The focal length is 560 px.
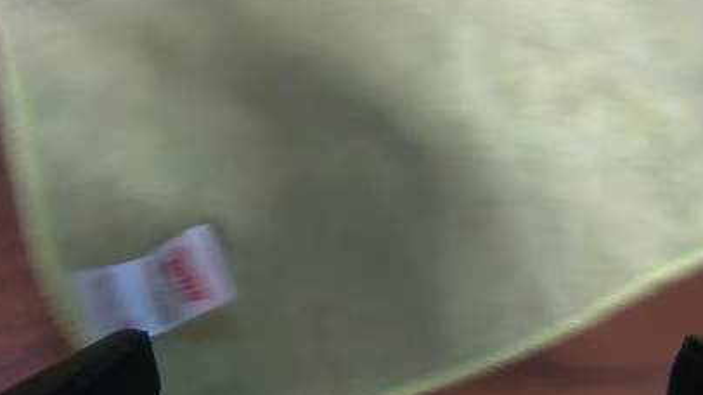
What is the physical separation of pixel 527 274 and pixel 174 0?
0.142 m

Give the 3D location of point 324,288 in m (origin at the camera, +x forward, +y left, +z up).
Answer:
(0.166, 0.007, -0.026)

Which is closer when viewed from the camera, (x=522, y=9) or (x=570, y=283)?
(x=570, y=283)

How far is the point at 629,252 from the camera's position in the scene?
190mm

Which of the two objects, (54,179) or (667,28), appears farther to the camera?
(667,28)

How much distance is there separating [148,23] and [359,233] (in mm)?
91

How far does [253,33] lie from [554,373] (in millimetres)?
145

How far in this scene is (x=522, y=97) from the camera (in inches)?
7.75

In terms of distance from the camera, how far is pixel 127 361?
0.092 m

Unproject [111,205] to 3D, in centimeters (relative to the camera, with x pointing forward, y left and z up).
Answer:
(16.0, 6.5, -0.2)

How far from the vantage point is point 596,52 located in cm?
21.0

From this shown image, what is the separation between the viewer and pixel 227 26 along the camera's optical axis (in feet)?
0.592

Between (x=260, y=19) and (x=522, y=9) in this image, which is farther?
(x=522, y=9)

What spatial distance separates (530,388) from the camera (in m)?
0.173

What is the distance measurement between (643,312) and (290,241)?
0.123m

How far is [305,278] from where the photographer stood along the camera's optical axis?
0.165 m

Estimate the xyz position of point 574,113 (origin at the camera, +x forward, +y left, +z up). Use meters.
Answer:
(0.200, -0.083, 0.031)

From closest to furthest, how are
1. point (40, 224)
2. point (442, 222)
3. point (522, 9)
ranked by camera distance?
1. point (40, 224)
2. point (442, 222)
3. point (522, 9)

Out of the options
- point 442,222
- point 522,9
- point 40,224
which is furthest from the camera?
point 522,9

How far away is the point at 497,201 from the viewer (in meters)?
0.184

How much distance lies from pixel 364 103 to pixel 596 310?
103mm

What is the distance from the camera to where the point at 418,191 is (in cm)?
17.9

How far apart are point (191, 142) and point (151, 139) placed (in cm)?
1.1
